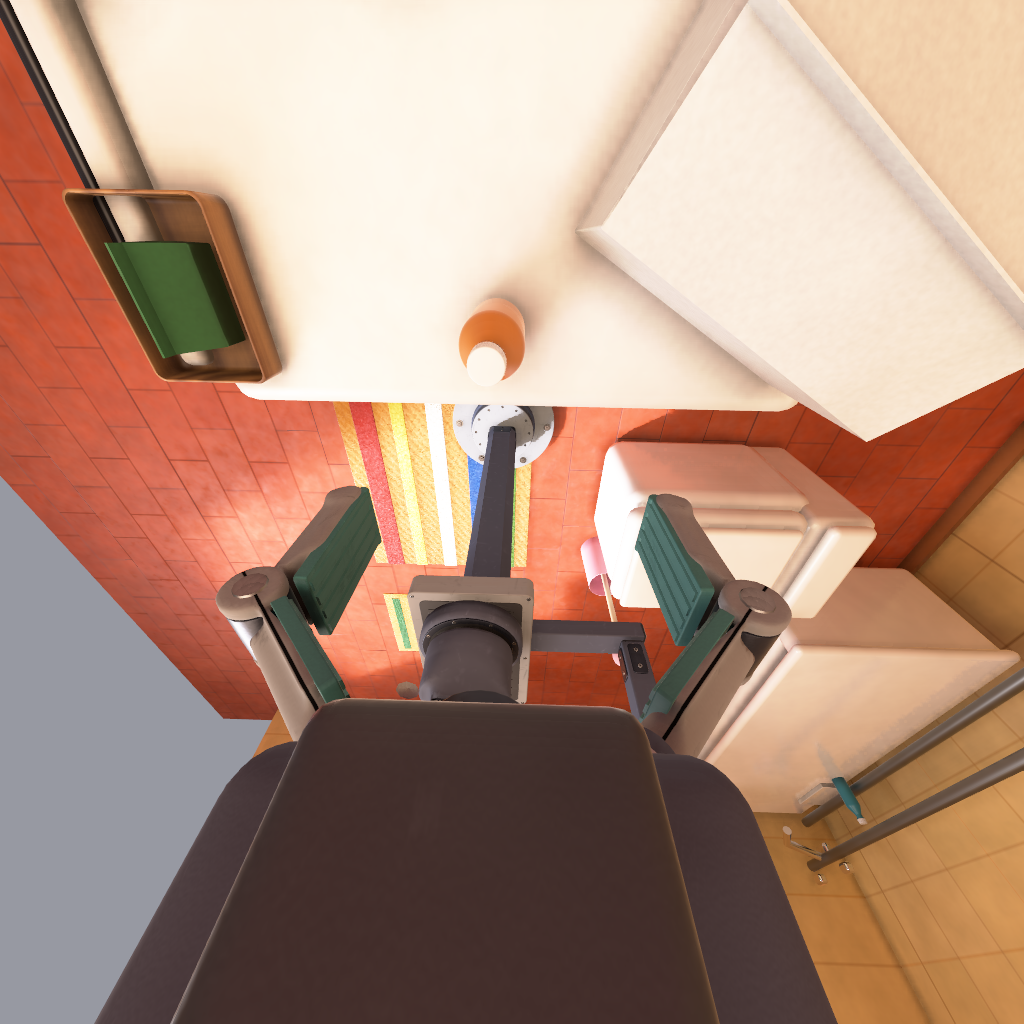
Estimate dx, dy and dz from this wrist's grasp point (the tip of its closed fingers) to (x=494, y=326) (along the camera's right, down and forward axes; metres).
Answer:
(-0.013, -0.155, 0.171)

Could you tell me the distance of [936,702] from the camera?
137.1cm

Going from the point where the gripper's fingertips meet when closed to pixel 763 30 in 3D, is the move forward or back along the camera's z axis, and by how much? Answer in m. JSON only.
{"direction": "forward", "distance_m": 0.026}

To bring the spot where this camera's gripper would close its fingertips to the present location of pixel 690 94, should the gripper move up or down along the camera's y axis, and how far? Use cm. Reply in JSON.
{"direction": "up", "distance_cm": 20.4}

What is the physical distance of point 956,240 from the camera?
0.652ft

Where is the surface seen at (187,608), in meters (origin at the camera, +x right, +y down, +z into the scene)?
(-1.774, 0.528, 2.038)

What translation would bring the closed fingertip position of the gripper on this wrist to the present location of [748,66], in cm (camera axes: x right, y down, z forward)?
(11.0, -20.6, 3.4)

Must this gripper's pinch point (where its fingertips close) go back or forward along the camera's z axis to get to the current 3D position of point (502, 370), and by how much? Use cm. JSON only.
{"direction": "forward", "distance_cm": 14.8}

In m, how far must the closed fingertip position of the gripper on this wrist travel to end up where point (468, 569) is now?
0.599

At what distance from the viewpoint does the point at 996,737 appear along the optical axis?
137.8 cm

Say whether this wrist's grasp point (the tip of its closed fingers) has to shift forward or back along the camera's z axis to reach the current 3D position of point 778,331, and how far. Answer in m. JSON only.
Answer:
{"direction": "forward", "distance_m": 0.120}

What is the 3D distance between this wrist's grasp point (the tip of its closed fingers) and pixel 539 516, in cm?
147.9

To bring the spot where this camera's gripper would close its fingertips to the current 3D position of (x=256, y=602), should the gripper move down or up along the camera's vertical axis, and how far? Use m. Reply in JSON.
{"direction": "down", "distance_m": 0.019}

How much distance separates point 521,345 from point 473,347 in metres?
0.053

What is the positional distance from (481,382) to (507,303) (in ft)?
0.436

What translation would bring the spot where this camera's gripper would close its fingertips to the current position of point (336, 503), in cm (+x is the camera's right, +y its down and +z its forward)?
(-5.5, -0.5, -1.7)

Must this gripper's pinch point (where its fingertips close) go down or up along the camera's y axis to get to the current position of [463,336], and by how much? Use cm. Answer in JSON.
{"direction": "up", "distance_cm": 15.2}

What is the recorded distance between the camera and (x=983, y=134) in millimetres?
189

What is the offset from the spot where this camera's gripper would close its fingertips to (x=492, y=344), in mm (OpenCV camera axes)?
(-13, -129, 146)

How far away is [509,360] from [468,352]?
0.115ft
